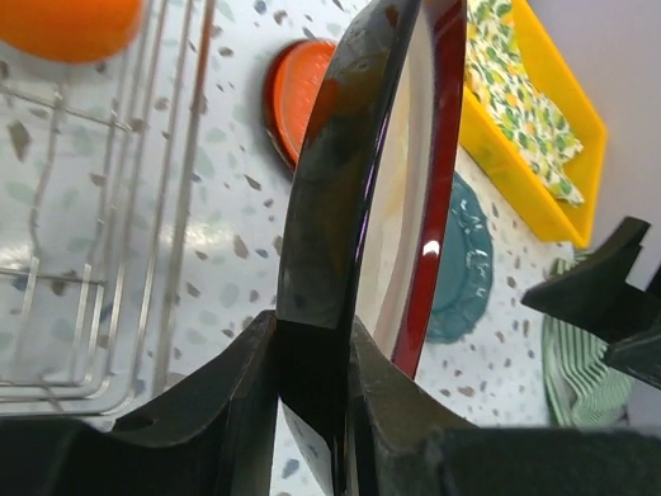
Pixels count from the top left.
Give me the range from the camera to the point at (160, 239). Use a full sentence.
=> The distance from the camera to the point at (160, 239) is 372 mm.
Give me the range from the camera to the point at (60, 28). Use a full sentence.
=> The distance from the camera to the point at (60, 28) is 291 mm.
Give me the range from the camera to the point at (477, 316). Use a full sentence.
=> The distance from the camera to the point at (477, 316) is 570 mm.
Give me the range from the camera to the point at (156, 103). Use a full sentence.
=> The distance from the camera to the point at (156, 103) is 384 mm.
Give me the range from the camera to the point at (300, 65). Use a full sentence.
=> The distance from the camera to the point at (300, 65) is 448 mm.
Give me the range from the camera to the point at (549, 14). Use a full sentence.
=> The distance from the camera to the point at (549, 14) is 836 mm.
